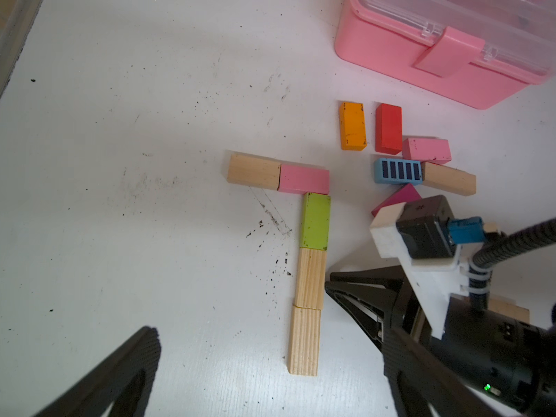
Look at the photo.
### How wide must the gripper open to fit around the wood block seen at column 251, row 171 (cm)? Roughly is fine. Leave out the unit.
3

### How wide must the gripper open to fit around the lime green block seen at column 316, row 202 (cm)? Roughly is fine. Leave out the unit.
3

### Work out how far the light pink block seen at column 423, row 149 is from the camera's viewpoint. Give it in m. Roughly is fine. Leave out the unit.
0.30

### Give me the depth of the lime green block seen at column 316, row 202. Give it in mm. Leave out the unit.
268

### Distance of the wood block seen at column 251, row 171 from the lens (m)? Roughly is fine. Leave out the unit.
0.27

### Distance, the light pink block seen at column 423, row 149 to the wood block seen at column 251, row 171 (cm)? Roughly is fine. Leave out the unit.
23

